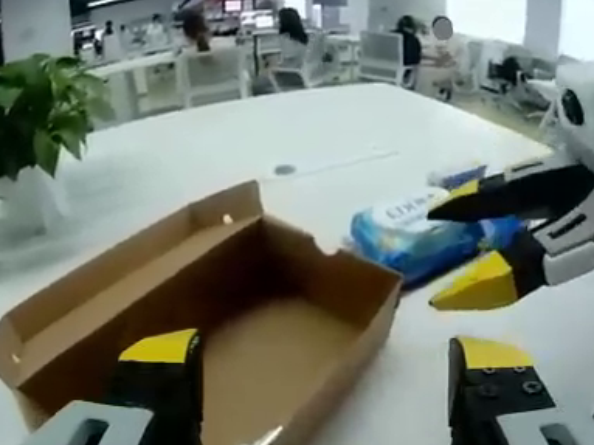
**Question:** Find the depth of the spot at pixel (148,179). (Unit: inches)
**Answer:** 24

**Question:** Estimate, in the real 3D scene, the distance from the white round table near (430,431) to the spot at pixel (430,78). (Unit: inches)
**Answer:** 131

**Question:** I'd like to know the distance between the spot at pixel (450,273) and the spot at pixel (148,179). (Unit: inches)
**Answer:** 22

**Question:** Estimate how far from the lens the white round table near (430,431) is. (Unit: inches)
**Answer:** 9

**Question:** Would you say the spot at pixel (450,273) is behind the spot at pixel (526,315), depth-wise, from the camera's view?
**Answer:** Yes

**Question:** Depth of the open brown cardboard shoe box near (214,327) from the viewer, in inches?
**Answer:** 12

